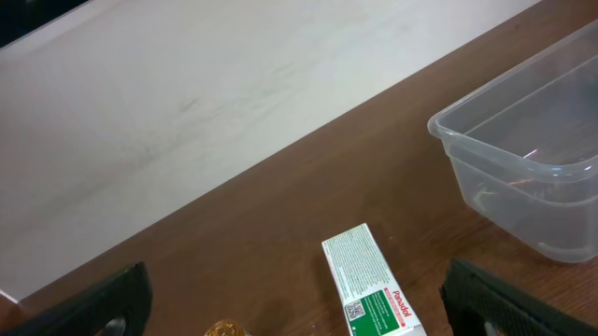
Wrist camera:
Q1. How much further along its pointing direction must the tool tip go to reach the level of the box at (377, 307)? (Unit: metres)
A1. around 0.091 metres

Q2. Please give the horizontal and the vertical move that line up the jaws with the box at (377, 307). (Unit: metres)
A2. right 0.060 metres; down 0.126 metres

